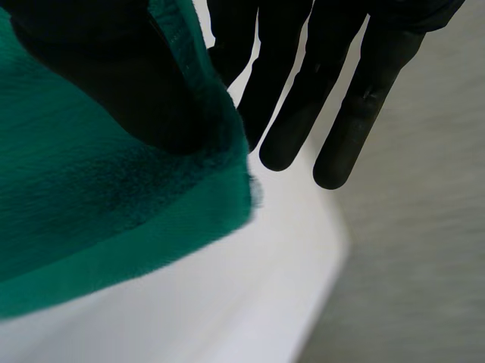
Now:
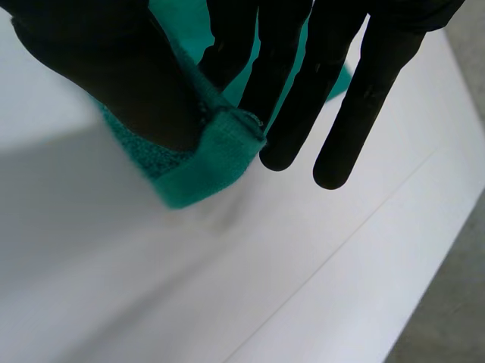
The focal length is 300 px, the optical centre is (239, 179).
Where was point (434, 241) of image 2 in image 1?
[285, 342]
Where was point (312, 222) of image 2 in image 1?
out of view
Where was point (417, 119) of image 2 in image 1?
[271, 216]
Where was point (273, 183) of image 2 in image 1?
[70, 343]
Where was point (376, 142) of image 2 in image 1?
[221, 253]
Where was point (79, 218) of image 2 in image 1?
out of view
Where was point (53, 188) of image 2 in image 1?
out of view
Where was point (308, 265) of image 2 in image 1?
out of view
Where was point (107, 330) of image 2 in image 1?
out of view
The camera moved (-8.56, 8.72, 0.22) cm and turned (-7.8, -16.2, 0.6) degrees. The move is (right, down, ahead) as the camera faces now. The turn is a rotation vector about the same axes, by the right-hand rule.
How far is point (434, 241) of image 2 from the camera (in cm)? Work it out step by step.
Same point in image 1: (285, 342)
Lens distortion: small
With the camera's turn undone = (285, 342) rotated by (7.8, 16.2, -0.6) degrees = (374, 303)
Parallax in y = 303 - 241 = 62 px
Pixels from centre = 303 - 179 = 124 px
Depth = (focal length * move down - pixels from centre * move ahead) / parallax = (300 * 8.72 - 124 * 0.22) / 62 = (2616 - 27.28) / 62 = 2588.72 / 62 = 41.8 cm
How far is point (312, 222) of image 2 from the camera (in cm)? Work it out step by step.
Same point in image 1: out of view, so can't triangulate
Depth by eye: about 27.9 cm
